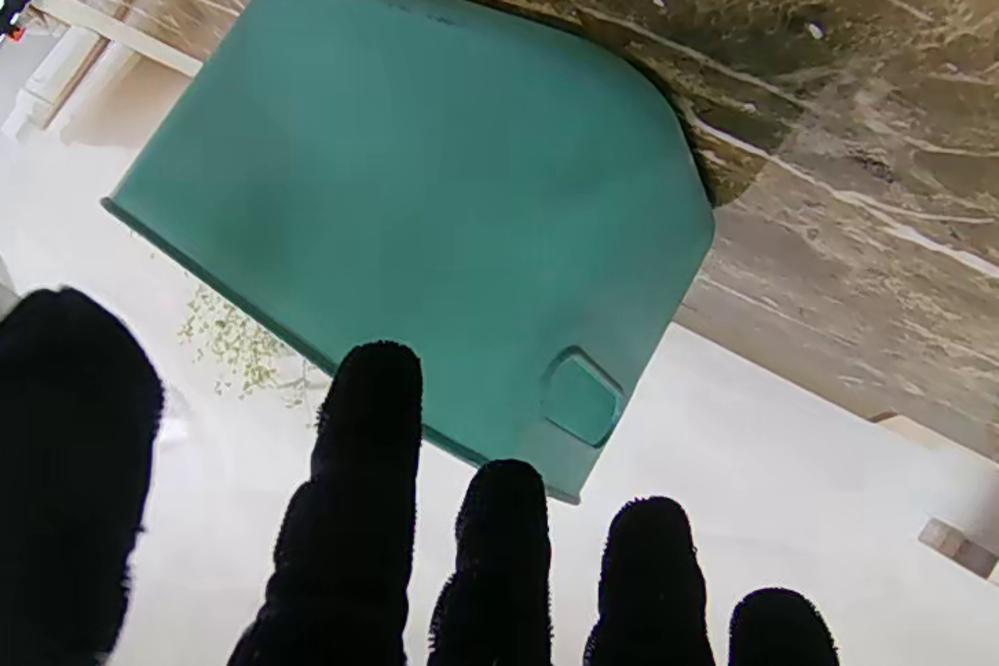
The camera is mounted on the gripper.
how wide the container at column 425, row 205 is (cm)? No need to be exact.
=> 14 cm.
Can you tell how far the container at column 425, row 205 is from the camera (cm)? No need to be exact.
=> 26 cm.
How long does the container at column 425, row 205 measure from end to end (cm)? No need to be exact.
=> 23 cm.
